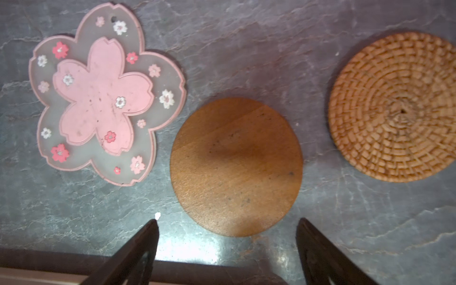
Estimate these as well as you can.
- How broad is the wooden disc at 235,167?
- ~10.9 centimetres
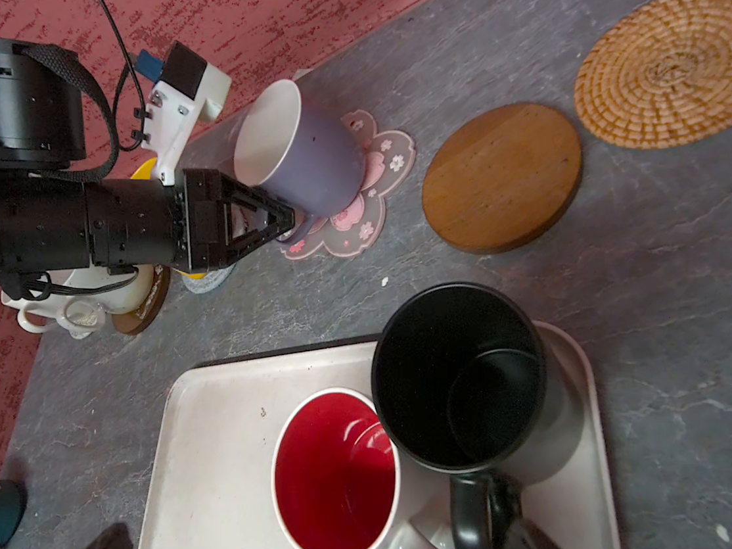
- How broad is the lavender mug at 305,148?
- ~7.7 centimetres
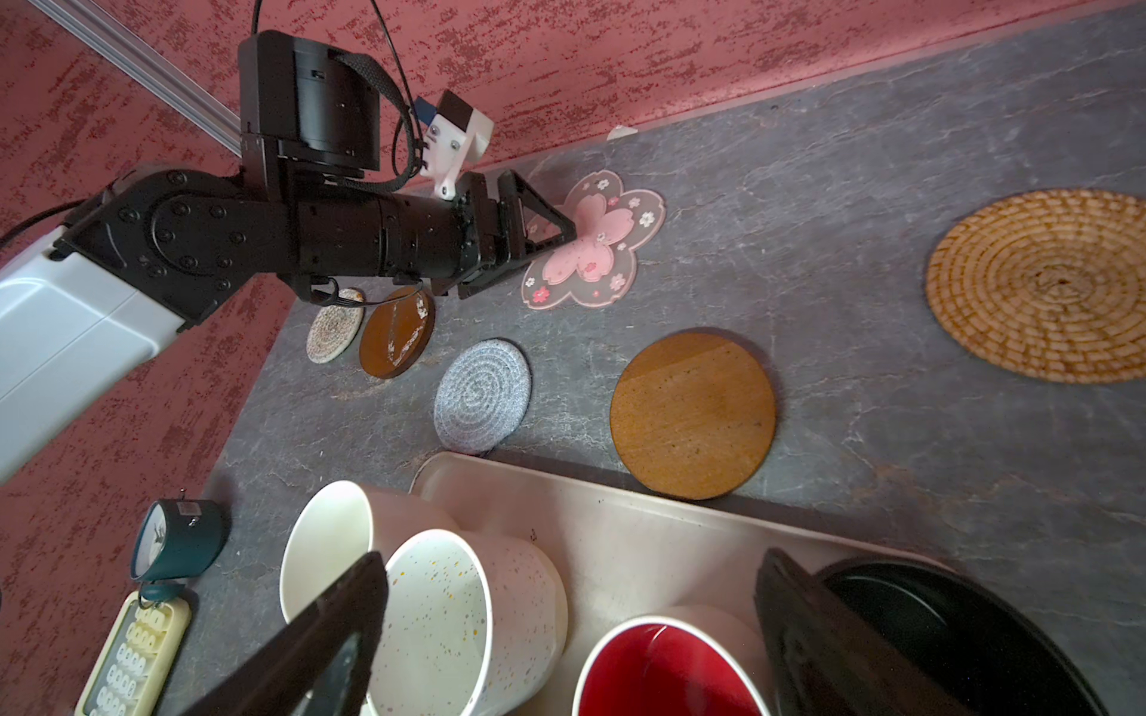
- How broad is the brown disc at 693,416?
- ~10.8 centimetres
